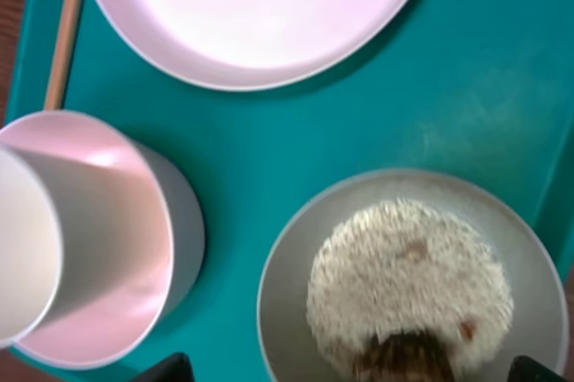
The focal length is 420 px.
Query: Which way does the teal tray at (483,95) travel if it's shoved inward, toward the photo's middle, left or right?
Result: Left.
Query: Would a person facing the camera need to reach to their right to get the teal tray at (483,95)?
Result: No.
